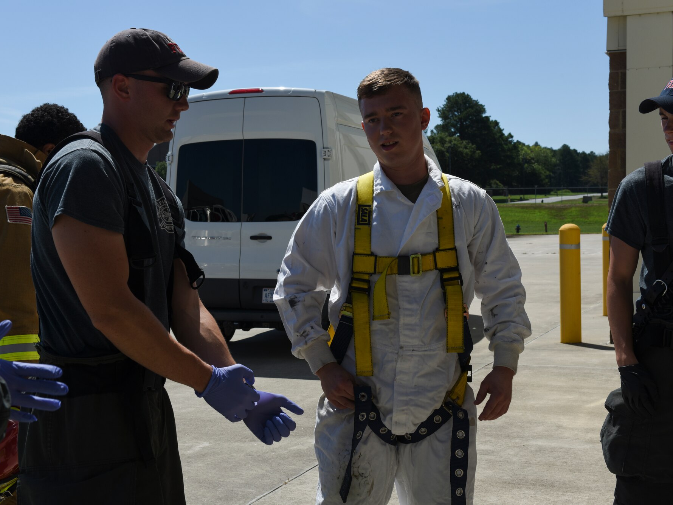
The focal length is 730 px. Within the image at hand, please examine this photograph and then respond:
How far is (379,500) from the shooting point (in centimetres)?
258

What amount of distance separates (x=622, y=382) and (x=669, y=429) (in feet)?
0.79

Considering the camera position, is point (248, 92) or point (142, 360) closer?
point (142, 360)

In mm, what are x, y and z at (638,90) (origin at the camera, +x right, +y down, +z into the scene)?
(3217, -1719, 7861)

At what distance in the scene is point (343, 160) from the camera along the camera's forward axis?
305 inches

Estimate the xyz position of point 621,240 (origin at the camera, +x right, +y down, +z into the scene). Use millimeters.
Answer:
(1213, -53, 3146)

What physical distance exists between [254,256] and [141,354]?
18.3 ft

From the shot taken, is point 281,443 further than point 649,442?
Yes

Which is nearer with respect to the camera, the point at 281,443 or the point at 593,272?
the point at 281,443

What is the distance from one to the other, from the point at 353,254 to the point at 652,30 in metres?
6.60

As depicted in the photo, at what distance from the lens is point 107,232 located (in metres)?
2.01

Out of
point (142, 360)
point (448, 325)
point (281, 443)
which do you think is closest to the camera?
point (142, 360)

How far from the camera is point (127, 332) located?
2002mm

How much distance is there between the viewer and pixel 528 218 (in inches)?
2163

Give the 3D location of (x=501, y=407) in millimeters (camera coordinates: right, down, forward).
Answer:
(594, 556, 2642)

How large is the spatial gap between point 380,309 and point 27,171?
7.33 feet

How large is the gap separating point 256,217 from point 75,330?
18.5 feet

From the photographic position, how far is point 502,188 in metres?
73.1

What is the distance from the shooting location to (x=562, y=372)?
23.2 ft

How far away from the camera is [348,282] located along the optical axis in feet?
8.63

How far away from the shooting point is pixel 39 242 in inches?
84.3

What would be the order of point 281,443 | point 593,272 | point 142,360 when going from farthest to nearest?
point 593,272, point 281,443, point 142,360

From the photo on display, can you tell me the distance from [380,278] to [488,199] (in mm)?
558
